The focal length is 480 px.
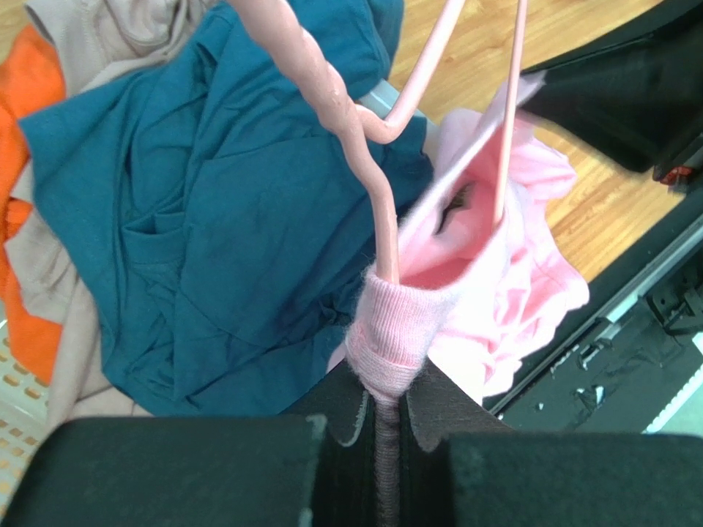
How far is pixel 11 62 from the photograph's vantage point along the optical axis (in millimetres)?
265

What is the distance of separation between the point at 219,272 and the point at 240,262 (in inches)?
0.59

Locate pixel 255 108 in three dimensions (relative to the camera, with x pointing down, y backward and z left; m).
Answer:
(-0.093, -0.292, 0.057)

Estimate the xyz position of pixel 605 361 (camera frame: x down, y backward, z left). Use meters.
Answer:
(0.099, -0.455, -0.255)

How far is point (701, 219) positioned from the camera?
0.503 m

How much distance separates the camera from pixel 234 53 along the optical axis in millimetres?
273

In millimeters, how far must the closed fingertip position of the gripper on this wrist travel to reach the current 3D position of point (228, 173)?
199

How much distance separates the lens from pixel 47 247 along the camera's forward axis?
0.961 feet

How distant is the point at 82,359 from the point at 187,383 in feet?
0.211

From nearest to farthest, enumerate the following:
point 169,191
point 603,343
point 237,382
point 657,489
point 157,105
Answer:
point 657,489, point 157,105, point 169,191, point 237,382, point 603,343

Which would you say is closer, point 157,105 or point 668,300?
point 157,105

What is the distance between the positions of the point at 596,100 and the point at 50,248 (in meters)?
0.308

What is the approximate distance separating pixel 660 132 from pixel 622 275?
1.047 feet

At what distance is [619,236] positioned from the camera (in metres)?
0.477

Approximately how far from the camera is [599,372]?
45.2 centimetres

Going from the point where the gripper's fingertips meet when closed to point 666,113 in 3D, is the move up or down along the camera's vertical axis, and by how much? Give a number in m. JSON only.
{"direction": "up", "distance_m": 0.084}

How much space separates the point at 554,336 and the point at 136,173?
0.384m

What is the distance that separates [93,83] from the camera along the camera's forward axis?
0.884ft

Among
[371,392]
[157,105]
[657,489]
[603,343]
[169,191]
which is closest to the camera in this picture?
[657,489]

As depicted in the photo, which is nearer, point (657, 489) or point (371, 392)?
point (657, 489)

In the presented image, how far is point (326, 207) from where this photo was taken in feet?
1.094

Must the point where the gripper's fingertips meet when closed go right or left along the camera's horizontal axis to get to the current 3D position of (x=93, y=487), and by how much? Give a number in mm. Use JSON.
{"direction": "left", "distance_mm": 29}

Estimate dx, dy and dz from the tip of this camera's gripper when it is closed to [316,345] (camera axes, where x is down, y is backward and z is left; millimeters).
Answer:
(40, -204, 37)

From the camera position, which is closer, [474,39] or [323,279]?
[323,279]

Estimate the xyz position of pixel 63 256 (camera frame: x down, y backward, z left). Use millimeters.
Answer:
(-4, -296, 171)

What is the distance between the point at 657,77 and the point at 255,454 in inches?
8.63

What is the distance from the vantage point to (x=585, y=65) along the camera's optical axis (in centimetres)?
21.6
